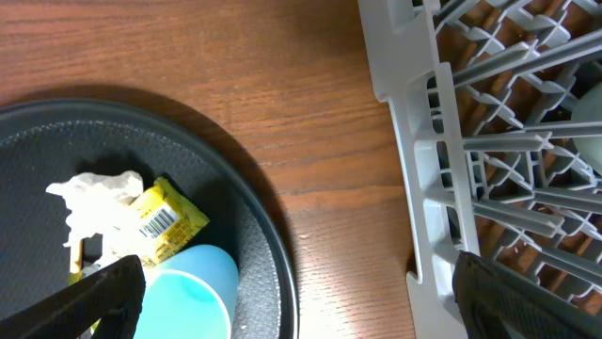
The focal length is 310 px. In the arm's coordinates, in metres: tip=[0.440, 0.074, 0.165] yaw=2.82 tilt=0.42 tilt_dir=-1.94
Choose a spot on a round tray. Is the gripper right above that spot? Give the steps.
Round tray: at (68, 137)
Spot straight below the gripper: (295, 205)
Gap right in the image ≈ -0.195 m
Gap up in the image ≈ 0.059 m
Image right, in the arm's axes = (cos(yaw), sin(yaw)) = (cos(2.82), sin(2.82)) = (-0.949, 0.316)
Image up, in the arm's axes = (-sin(yaw), cos(yaw)) = (-0.316, -0.949)
Move = gap right × image right + gap up × image up = -0.195 × (-0.949, 0.316) + 0.059 × (-0.316, -0.949) = (0.166, -0.118) m
Goal = tip + move = (0.440, 0.074) + (0.166, -0.118) = (0.606, -0.044) m
Length of the move = √(0.166² + (-0.118)²) = 0.204 m
Lined up (within 0.02 m)? 0.204 ≥ 0.02, so no
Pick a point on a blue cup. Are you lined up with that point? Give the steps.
Blue cup: at (189, 302)
Spot straight below the gripper: (295, 205)
Gap right in the image ≈ -0.089 m
Gap up in the image ≈ -0.079 m
Image right, in the arm's axes = (cos(yaw), sin(yaw)) = (cos(2.82), sin(2.82)) = (-0.949, 0.316)
Image up, in the arm's axes = (-sin(yaw), cos(yaw)) = (-0.316, -0.949)
Move = gap right × image right + gap up × image up = -0.089 × (-0.949, 0.316) + (-0.079) × (-0.316, -0.949) = (0.109, 0.047) m
Goal = tip + move = (0.440, 0.074) + (0.109, 0.047) = (0.549, 0.121) m
Length of the move = √(0.109² + 0.047²) = 0.119 m
Lined up (within 0.02 m)? 0.119 ≥ 0.02, so no
